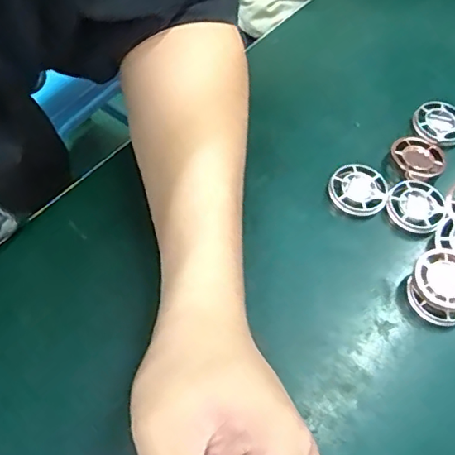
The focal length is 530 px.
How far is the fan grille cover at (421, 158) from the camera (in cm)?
38.1
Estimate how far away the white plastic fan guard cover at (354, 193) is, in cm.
36.4
